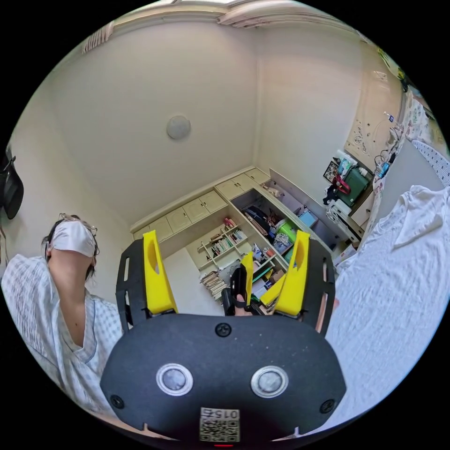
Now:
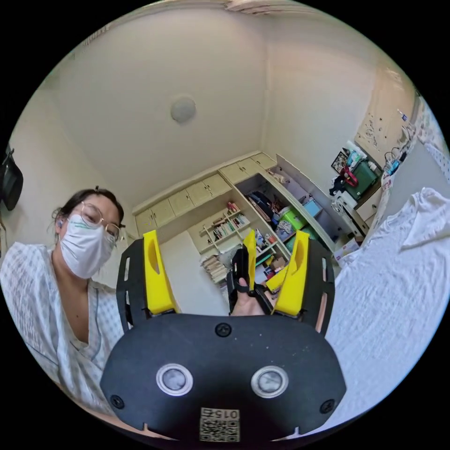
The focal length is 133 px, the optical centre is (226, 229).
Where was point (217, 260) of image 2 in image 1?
[216, 277]
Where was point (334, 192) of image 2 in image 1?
[328, 202]
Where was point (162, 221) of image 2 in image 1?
[161, 238]
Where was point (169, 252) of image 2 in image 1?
[168, 268]
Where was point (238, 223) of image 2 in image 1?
[236, 238]
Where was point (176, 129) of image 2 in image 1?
[172, 148]
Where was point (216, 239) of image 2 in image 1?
[215, 255]
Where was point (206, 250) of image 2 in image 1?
[204, 266]
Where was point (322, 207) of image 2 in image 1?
[318, 217]
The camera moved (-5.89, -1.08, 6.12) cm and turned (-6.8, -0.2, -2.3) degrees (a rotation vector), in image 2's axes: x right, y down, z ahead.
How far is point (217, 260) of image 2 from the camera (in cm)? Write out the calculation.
In image 1: (216, 277)
Lens distortion: small
Corrected for the turn = (216, 277) rotated by (6.8, 0.2, 2.3) degrees = (215, 259)
Disparity in x = 215 - 217 = -2 px, too small to triangulate
Depth ~ 300.7 cm
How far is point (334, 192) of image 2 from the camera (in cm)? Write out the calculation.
In image 1: (328, 202)
Lens distortion: too large to triangulate
Depth ~ 218.8 cm
